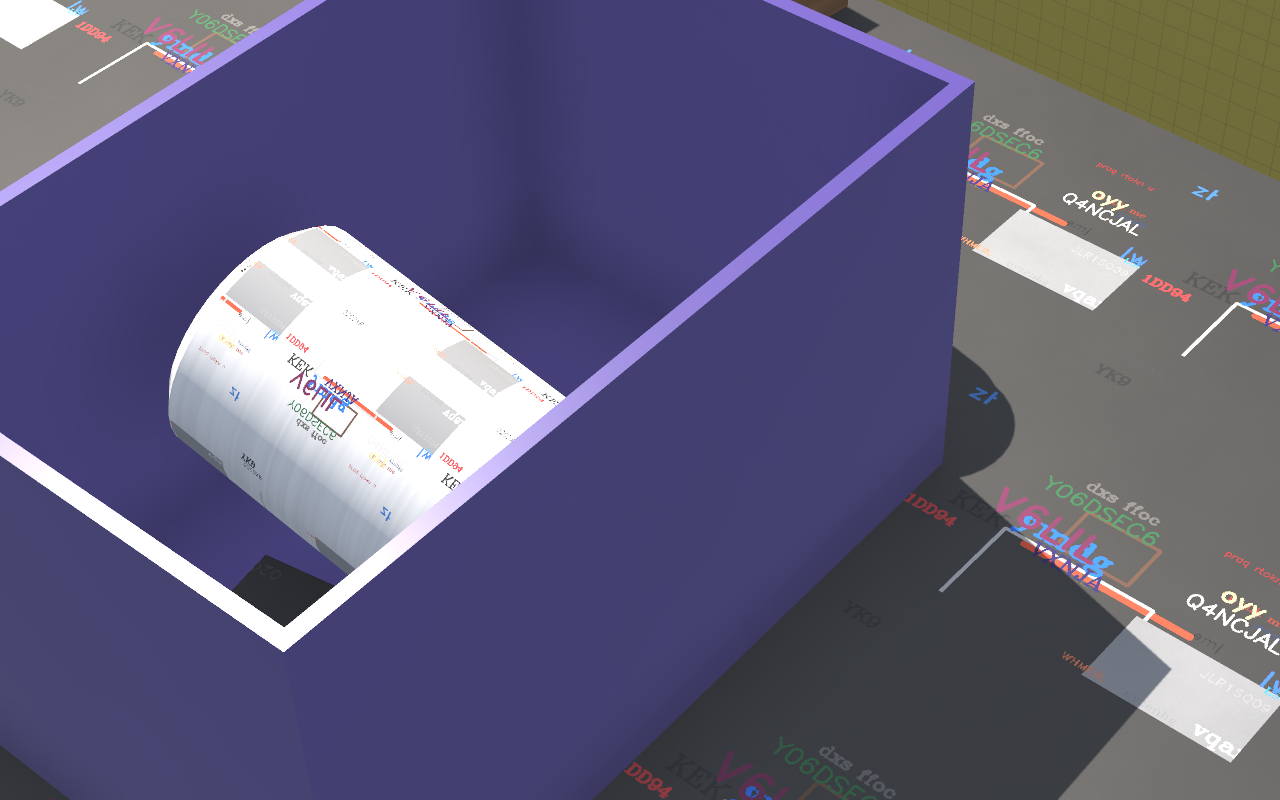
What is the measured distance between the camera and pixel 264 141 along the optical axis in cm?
80.6

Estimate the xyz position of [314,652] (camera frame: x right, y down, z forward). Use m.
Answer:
(-0.082, 0.064, 0.606)

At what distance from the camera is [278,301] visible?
74.7 centimetres

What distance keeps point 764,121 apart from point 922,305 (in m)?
0.086

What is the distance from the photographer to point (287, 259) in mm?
756

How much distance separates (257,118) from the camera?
0.798 meters

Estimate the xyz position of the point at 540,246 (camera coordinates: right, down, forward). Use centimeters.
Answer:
(-4.0, -6.1, 95.8)

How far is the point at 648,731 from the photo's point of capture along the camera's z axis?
30.70 inches

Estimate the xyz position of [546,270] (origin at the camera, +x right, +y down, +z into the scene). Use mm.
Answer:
(-37, -51, 953)

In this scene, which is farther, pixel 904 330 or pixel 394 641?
pixel 904 330

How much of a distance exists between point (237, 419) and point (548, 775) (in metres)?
0.146

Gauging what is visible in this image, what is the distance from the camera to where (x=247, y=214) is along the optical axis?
2.677 ft

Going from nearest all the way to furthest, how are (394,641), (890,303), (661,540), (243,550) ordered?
(394,641), (661,540), (890,303), (243,550)

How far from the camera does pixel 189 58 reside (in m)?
1.069

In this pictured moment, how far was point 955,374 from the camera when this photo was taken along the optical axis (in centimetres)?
90.8

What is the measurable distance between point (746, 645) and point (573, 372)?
0.490 ft

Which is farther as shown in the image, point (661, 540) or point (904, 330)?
point (904, 330)

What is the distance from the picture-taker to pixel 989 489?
2.835 feet

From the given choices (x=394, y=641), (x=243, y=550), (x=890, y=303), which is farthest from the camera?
(x=243, y=550)

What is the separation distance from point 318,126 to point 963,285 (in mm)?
270

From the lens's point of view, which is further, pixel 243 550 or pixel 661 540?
pixel 243 550

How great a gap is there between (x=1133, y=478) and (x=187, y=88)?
0.360 m

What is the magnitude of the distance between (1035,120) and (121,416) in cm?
41.9
